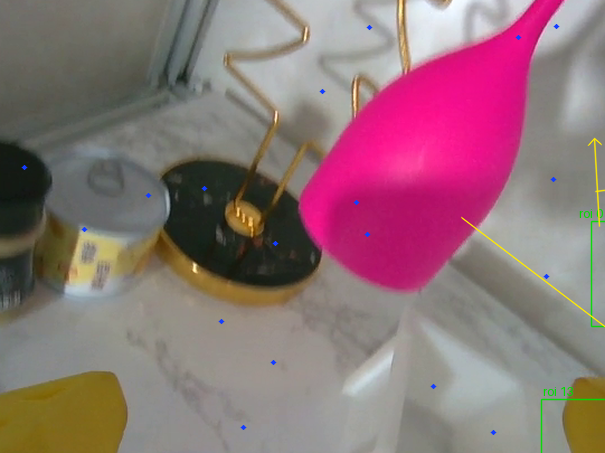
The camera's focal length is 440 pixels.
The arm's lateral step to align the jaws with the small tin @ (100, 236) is 14 cm left.
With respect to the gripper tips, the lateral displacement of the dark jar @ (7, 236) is 15 cm left.
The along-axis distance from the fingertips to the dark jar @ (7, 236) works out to 10 cm.
